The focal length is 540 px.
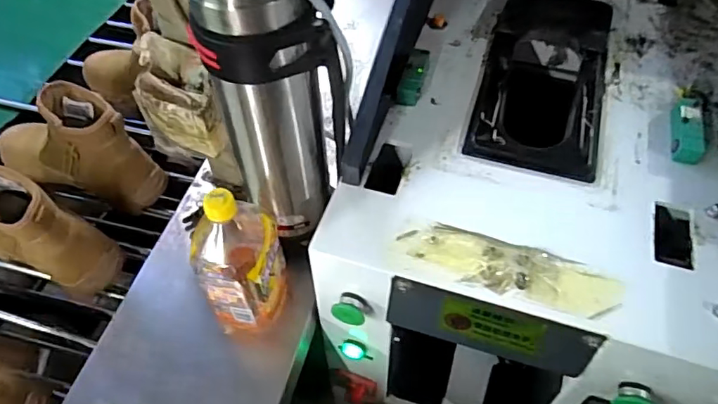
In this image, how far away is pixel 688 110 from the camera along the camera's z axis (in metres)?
0.649

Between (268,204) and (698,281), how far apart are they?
1.548ft

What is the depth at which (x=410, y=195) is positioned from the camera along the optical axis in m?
0.603

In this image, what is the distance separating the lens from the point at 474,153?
641 mm

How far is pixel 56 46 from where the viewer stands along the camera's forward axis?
1487 millimetres

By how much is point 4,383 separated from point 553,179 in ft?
2.099

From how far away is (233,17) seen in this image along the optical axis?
46.1cm

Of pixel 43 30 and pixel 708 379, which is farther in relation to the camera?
pixel 43 30

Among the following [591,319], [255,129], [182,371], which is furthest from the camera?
[182,371]

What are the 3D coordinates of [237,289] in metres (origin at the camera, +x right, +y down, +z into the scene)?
(-0.133, 0.095, 0.581)

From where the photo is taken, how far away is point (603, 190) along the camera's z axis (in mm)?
603

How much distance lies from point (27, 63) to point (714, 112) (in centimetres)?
156.2

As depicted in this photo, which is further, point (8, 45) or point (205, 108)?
point (8, 45)

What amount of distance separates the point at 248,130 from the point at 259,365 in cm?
27.6

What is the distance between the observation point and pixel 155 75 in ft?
2.105

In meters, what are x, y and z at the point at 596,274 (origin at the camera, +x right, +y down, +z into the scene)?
(0.238, 0.072, 0.541)

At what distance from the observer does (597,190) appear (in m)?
0.603

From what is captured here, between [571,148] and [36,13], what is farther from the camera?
[36,13]

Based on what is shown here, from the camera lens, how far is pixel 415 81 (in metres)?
0.690

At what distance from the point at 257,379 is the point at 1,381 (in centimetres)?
26.5

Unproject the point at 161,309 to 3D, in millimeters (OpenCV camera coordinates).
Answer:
(-255, 139, 689)

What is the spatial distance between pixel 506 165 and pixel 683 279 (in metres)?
0.213

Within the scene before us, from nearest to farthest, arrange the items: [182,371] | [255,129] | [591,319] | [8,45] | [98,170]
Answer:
1. [591,319]
2. [255,129]
3. [182,371]
4. [98,170]
5. [8,45]
